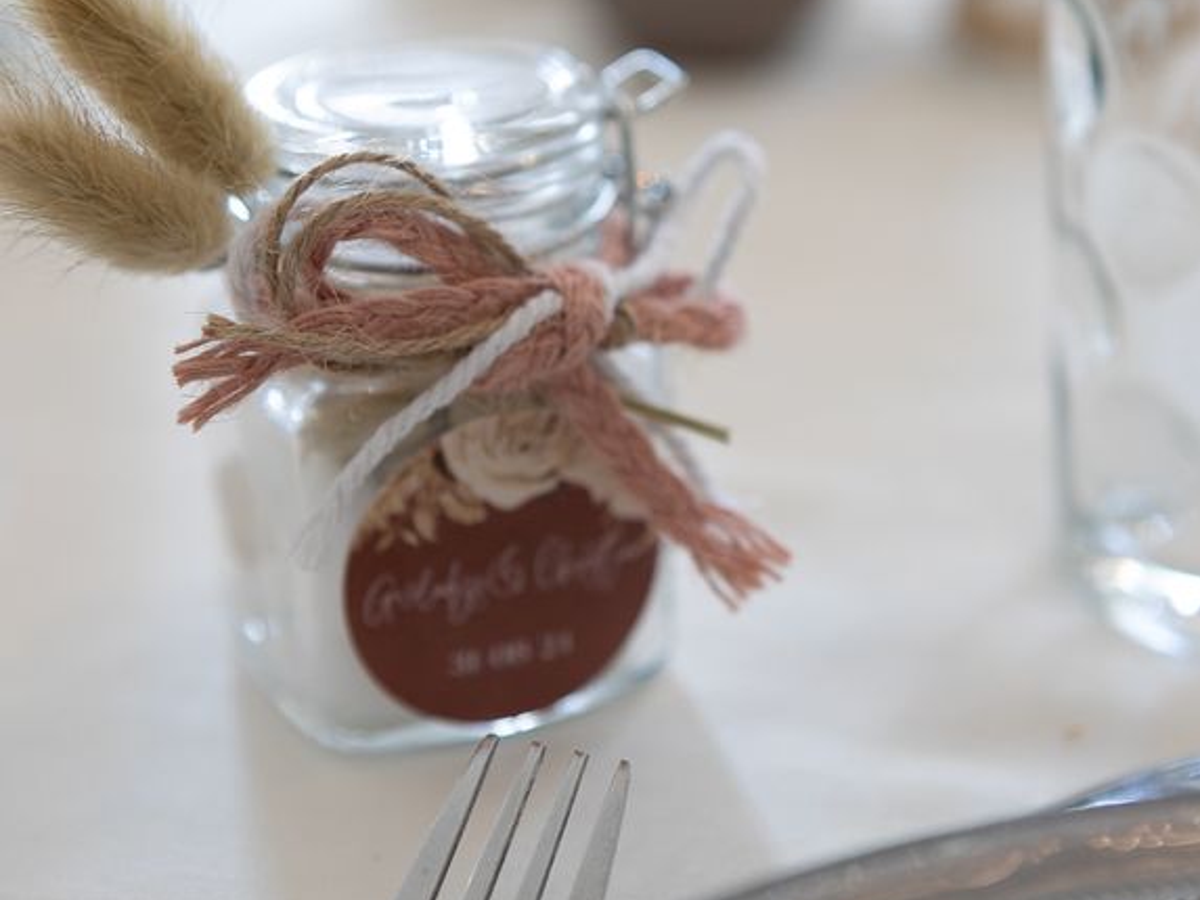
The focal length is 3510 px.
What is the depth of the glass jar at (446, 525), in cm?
40.3
